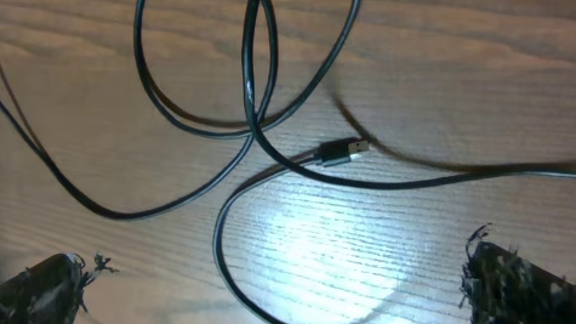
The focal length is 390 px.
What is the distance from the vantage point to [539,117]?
222 millimetres

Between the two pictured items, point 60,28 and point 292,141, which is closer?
point 292,141

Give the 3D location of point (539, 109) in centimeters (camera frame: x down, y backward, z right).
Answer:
(-2.9, -22.2, 13.7)

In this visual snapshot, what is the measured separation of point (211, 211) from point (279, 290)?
77mm

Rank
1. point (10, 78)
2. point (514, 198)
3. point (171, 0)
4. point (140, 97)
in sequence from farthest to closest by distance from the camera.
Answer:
1. point (10, 78)
2. point (140, 97)
3. point (171, 0)
4. point (514, 198)

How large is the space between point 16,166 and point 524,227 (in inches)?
15.63

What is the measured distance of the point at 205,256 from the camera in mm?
305

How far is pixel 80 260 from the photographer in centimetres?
34.3

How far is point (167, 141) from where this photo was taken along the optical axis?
289mm

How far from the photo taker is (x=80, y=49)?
0.952 ft

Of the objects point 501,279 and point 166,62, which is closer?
point 501,279

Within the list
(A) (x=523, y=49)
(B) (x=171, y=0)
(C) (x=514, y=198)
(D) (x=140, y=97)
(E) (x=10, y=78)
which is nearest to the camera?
(A) (x=523, y=49)

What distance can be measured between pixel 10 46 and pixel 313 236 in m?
0.291

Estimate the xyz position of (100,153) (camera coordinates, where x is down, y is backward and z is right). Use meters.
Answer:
(-0.007, -0.309, -0.153)

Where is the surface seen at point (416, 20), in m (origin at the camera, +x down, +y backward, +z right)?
(-0.081, -0.226, 0.073)

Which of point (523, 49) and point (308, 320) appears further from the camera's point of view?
point (308, 320)

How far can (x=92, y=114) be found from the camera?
30.2 cm

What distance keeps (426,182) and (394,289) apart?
0.078 metres

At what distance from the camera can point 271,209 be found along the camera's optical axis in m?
0.280

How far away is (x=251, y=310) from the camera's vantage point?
302 millimetres

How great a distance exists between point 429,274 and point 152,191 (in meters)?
0.208

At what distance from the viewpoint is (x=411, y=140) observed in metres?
0.243

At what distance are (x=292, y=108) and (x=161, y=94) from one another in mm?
99
